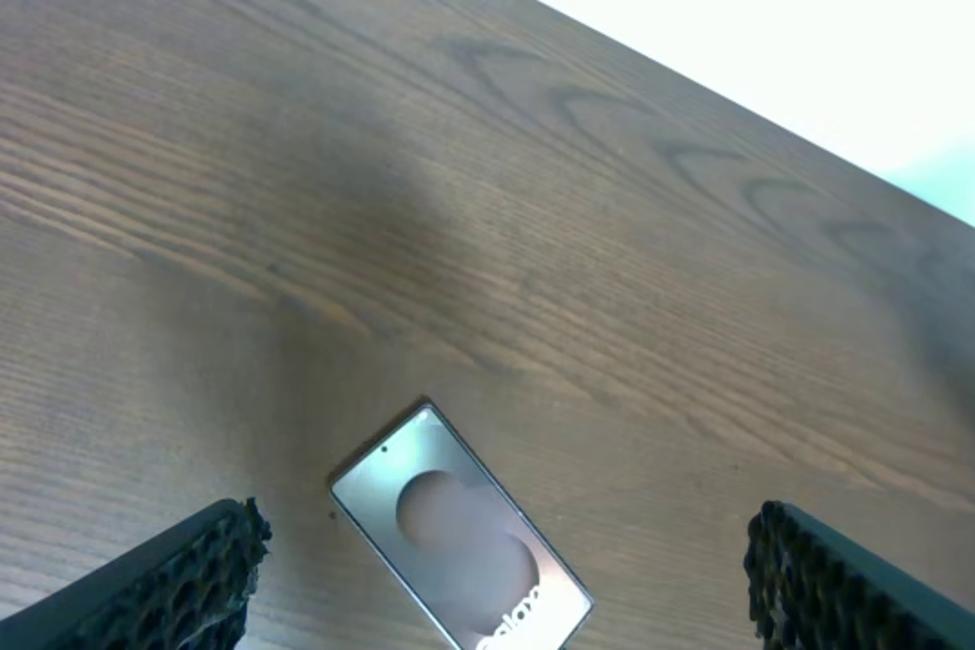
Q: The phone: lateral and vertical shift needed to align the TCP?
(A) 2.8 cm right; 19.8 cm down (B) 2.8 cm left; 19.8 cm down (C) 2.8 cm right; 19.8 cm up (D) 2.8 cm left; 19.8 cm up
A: B
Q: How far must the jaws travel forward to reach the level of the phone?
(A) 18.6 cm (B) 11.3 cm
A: A
